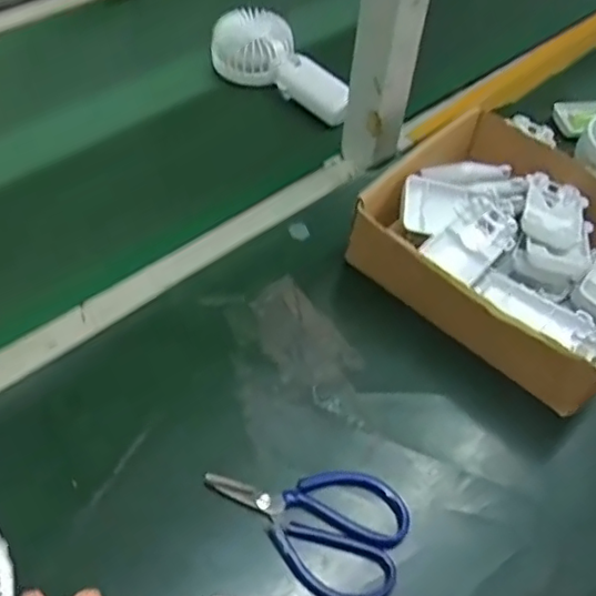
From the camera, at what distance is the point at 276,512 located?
1.351 ft

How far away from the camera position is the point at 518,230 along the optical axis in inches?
19.85

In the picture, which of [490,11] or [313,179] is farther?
[490,11]

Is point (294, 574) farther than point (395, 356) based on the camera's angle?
No

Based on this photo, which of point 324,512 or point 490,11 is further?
point 490,11

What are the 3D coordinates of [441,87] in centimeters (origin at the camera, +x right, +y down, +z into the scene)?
(24.4, -36.0, 113.3)

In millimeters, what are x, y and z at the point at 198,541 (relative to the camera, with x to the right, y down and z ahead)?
(-62, 151, 407)

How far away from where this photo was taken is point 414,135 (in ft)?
2.107

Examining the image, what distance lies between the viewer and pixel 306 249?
54.2cm

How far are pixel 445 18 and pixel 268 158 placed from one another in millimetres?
554

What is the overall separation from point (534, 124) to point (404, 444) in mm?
365

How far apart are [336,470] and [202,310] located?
0.154 meters

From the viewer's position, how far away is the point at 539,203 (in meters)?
0.532

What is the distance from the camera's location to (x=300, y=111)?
68.8 cm

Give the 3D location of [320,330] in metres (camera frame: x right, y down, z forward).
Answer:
(0.017, 0.024, 0.500)

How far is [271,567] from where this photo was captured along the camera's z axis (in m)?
0.400

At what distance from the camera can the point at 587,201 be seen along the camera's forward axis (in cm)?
53.8

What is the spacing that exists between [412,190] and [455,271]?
0.072 meters

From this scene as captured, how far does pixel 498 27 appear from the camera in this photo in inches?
37.64

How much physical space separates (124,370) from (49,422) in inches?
2.35

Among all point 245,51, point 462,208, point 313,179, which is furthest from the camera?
point 245,51

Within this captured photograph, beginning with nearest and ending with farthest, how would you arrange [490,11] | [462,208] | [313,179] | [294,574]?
1. [294,574]
2. [462,208]
3. [313,179]
4. [490,11]

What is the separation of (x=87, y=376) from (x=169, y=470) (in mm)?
89
